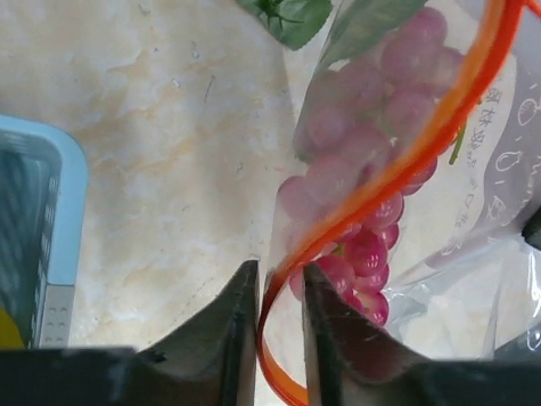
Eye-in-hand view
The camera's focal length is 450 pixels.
From the lens, the spot at (275, 92) is about 318mm away.
The distance of the spot at (275, 92) from the spot at (197, 186) is about 87mm.
Seen from the camera, the spot at (26, 284) lies at a depth of 252mm.
The distance of the spot at (3, 227) from the spot at (26, 284) is about 34mm.
The spot at (156, 43) has a depth from the camera of 282mm.
The spot at (197, 186) appears at a camera distance of 296mm.
Measured from the camera, the spot at (174, 226) is 290mm away.
From the camera's viewpoint, the farther of the spot at (3, 227) and the spot at (240, 298) is the spot at (3, 227).
